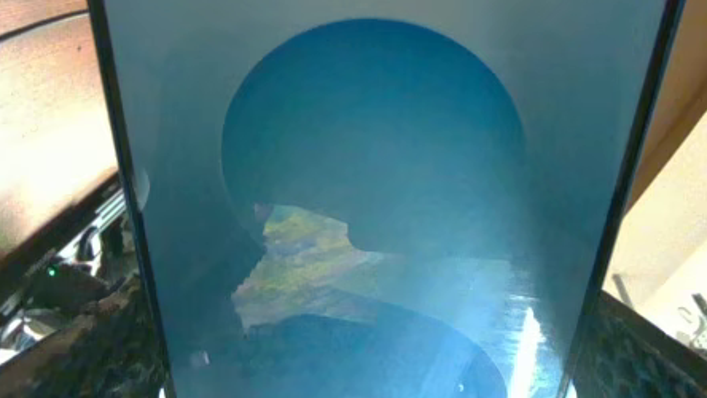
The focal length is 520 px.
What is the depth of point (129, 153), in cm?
7.9
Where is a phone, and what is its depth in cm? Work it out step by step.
Pixel: (386, 10)
Edges: (113, 129), (645, 129)
Size in pixels = 645 - 113 = 532 px
True size ~ 8.0 cm
Distance = focal length * true size / size in pixels = 520 * 8.0 / 532 = 7.8 cm
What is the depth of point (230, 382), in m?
0.096
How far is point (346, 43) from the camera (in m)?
0.073
